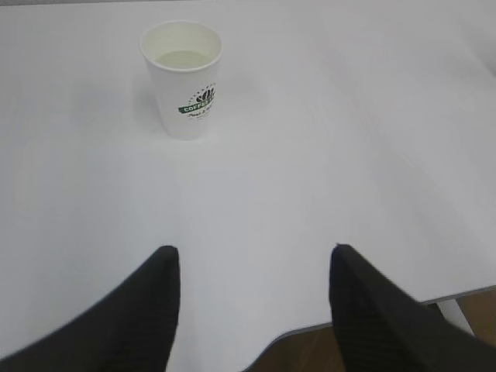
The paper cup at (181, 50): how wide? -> I'd put it at 7.1 cm.
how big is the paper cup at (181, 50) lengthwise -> Somewhere around 12.9 cm.
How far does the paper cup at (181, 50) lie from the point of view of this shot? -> Roughly 44.7 cm.
